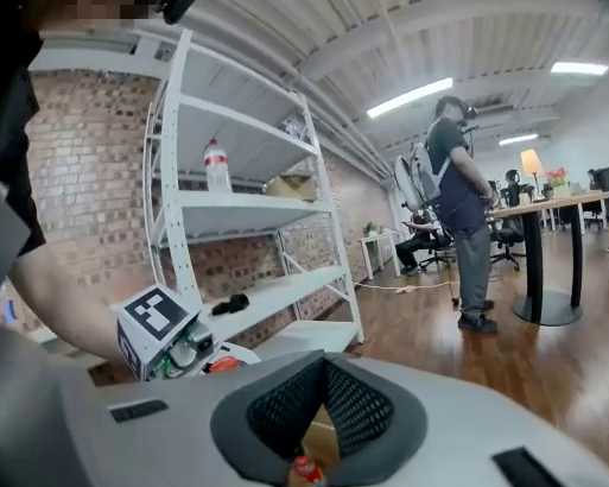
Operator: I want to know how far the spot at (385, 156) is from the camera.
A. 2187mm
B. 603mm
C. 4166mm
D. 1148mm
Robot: C.
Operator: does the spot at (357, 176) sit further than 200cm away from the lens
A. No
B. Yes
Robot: B.
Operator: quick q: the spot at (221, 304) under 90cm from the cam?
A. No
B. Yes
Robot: B.
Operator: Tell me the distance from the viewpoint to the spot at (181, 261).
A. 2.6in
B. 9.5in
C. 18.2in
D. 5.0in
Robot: C.
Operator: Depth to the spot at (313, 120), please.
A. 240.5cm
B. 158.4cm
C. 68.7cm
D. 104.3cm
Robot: A.
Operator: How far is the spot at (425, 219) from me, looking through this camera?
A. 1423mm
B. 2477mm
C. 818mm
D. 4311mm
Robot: B.
